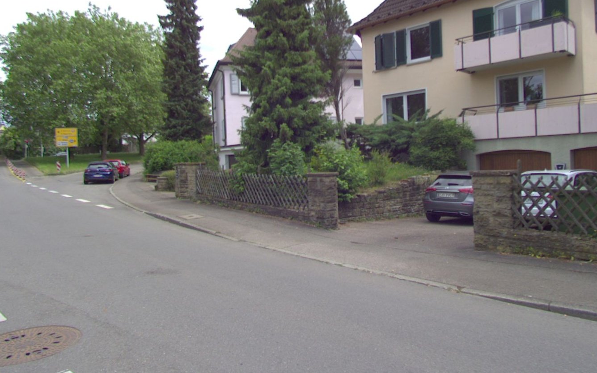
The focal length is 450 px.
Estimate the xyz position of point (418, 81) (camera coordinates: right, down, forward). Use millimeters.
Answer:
(5365, -4543, 19513)

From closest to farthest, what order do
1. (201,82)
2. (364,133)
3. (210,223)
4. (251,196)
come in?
(210,223) → (251,196) → (364,133) → (201,82)

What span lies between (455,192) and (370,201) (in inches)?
91.9

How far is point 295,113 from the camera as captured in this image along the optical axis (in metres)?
13.2

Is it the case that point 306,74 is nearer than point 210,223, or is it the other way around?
point 210,223

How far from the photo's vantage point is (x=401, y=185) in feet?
44.3

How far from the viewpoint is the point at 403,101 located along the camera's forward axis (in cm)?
2029

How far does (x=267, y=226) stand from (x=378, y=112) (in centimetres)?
1262

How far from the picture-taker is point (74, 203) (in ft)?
57.6

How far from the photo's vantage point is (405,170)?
1534 centimetres

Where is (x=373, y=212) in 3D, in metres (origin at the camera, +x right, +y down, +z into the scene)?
(2.12, 0.72, 12.66)

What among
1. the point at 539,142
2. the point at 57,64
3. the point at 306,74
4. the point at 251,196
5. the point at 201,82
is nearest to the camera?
the point at 251,196

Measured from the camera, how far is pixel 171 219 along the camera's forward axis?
473 inches

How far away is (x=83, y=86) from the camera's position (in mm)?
50653

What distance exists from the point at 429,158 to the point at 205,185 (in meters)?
7.87

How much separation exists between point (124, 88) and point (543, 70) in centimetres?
4726

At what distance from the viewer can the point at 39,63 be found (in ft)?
178

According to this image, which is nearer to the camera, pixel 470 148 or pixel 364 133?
pixel 470 148

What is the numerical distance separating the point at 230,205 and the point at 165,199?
5.22 metres

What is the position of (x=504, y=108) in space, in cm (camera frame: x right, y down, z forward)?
(795, -294, 1690)

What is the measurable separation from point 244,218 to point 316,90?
4866mm

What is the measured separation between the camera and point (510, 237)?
6921 mm

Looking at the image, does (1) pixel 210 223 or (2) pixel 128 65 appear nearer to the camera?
(1) pixel 210 223
